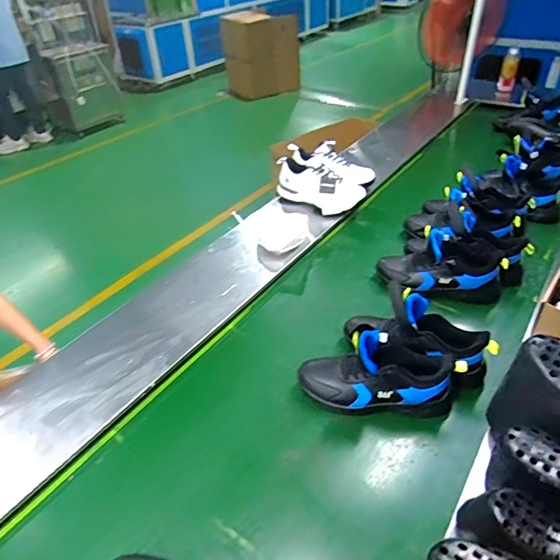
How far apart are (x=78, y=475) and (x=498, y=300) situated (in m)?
0.984

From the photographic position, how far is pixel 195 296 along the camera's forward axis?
110.6 cm

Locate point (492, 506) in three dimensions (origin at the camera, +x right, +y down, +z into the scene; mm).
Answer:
(258, 275, 534)

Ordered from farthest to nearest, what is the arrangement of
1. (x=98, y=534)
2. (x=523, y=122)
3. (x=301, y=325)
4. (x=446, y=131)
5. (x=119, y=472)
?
(x=446, y=131) > (x=523, y=122) > (x=301, y=325) > (x=119, y=472) > (x=98, y=534)

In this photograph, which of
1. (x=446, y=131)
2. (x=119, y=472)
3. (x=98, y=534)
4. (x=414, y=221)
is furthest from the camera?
(x=446, y=131)

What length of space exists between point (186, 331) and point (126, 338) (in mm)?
132

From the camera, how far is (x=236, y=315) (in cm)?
106.5

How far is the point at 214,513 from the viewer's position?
712 millimetres

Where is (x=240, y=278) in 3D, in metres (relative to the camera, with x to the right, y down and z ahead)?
(-0.103, -0.005, 1.147)

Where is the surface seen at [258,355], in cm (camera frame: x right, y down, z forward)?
(-4.9, 16.7, 98.1)

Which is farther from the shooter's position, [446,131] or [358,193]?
[446,131]

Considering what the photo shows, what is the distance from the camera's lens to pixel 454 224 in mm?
1129

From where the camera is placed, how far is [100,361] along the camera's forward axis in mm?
925

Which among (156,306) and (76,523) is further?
(156,306)

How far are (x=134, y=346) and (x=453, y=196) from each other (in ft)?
3.043

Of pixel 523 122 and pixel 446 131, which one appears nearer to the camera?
pixel 523 122

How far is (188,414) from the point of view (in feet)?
2.780

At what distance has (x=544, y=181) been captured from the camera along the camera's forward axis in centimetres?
140.4

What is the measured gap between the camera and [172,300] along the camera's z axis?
3.621ft

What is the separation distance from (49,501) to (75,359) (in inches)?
11.37

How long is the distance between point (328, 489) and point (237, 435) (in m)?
0.186

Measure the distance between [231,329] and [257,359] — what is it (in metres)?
0.107

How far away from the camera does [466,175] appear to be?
4.131ft
